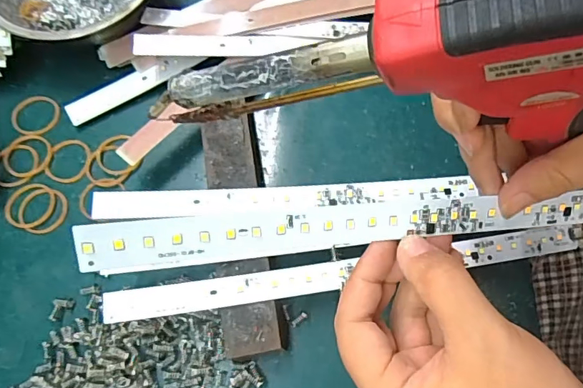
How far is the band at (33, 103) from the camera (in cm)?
32.7
